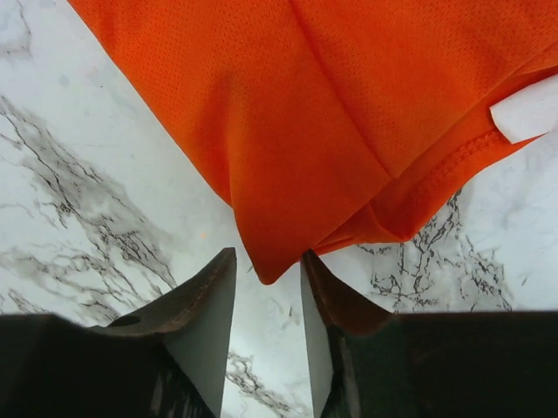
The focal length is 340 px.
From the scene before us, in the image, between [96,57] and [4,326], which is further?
[96,57]

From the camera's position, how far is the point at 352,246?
164 mm

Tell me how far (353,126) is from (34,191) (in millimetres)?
151

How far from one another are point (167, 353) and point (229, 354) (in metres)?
0.159

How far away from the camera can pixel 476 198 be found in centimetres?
14.7

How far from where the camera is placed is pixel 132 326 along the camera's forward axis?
0.223ft

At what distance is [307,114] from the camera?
12.5 cm

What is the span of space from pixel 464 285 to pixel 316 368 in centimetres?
11.4

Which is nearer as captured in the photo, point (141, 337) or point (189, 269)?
point (141, 337)

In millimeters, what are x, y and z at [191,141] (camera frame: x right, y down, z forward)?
(-34, -26, 129)

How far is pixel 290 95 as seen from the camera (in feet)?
0.396

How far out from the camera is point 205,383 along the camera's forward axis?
91mm

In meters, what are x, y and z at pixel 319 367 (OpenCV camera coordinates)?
(0.010, 0.039, 0.085)

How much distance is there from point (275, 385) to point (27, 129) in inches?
7.74

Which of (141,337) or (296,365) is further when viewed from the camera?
(296,365)

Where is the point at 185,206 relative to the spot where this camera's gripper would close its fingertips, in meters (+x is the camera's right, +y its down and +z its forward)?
(-0.039, -0.021, 0.011)

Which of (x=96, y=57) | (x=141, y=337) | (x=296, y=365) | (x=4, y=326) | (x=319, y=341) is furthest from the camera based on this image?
(x=296, y=365)

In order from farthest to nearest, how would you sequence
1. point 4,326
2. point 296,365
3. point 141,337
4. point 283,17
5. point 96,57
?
point 296,365 → point 96,57 → point 283,17 → point 141,337 → point 4,326

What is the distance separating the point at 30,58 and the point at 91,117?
1.15 inches

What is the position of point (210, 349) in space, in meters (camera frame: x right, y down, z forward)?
(-0.020, 0.039, 0.097)

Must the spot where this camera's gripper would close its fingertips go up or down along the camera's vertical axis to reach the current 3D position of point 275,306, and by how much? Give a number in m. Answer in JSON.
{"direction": "down", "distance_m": 0.033}

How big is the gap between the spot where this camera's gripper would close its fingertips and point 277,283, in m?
0.035

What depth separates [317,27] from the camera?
11.0 cm

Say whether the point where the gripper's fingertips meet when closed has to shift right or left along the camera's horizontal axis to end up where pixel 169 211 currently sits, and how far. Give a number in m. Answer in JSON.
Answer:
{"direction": "left", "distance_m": 0.047}

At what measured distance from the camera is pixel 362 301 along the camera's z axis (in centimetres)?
8.8

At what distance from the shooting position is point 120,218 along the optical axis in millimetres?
166

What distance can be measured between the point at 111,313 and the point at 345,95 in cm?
17.7
